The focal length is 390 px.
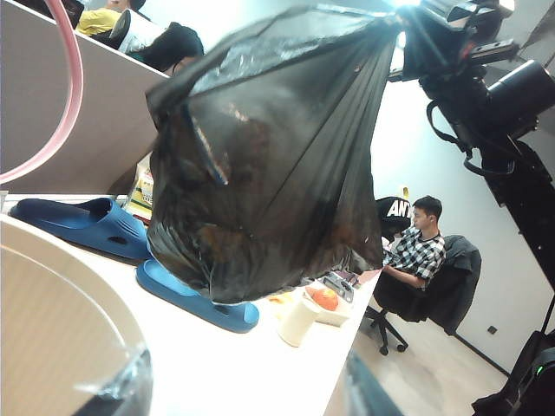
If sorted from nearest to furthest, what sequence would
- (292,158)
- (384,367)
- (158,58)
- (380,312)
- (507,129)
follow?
(292,158) → (507,129) → (158,58) → (384,367) → (380,312)

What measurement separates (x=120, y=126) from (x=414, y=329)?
3.835 m

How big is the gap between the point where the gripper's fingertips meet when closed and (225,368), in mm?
668

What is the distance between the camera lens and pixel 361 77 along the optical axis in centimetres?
39.2

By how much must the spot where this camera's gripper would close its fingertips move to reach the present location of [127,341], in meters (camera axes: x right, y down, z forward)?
(-0.099, 0.053, 0.177)

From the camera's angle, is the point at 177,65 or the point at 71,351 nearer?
the point at 71,351

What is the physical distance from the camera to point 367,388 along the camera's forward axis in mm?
83

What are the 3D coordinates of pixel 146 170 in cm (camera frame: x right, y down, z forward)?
(-32.4, -9.1, 92.7)

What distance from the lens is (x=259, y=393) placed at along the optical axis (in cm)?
70.6

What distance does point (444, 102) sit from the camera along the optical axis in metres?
0.471

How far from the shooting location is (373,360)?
2873 millimetres

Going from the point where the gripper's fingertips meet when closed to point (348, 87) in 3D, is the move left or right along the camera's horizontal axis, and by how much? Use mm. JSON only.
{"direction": "right", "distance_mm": 72}

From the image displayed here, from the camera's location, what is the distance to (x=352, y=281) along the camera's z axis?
1435mm

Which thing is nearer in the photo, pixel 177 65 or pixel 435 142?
pixel 177 65

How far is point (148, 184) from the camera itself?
0.914 m

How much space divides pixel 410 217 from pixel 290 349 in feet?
4.443

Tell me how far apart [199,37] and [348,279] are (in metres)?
1.431

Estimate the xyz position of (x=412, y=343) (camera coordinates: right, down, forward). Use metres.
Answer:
(1.166, 1.233, 3.620)

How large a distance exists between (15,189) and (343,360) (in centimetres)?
82.3

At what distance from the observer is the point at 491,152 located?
470mm

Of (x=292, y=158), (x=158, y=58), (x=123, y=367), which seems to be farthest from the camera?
(x=158, y=58)

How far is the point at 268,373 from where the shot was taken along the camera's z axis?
77.2 cm

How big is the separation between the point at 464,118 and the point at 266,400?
56.0 cm

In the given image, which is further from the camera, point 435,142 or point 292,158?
point 435,142

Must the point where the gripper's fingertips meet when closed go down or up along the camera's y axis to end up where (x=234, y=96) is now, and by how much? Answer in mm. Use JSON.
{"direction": "up", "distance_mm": 143}

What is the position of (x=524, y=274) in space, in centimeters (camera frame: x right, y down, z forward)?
(246.8, 67.4, 408.4)

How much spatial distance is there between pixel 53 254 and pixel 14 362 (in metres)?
0.089
